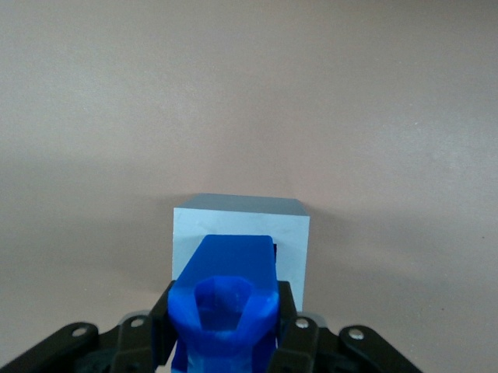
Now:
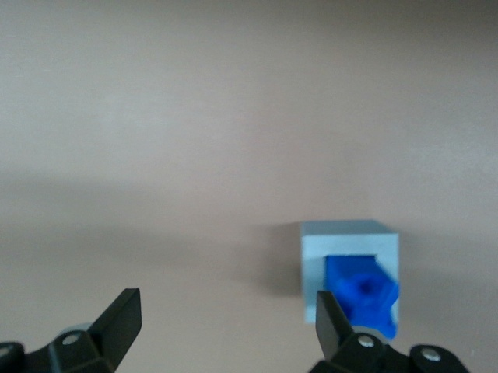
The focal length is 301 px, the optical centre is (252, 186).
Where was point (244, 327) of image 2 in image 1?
hidden
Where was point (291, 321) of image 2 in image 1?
hidden
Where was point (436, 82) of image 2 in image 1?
[382, 33]
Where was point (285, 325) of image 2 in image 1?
hidden
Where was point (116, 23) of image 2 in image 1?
out of view
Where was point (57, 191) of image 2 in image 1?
out of view
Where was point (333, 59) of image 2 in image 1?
out of view
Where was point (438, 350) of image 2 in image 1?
on the gripper
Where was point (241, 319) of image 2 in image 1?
hidden
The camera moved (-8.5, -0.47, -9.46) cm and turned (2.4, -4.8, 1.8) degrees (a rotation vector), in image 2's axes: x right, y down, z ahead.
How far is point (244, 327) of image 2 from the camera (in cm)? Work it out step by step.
In image 1: hidden, so can't triangulate
Estimated depth ~ 39.2 cm
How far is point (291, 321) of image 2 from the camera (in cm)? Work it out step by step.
In image 1: hidden, so can't triangulate
Estimated depth ~ 38.5 cm
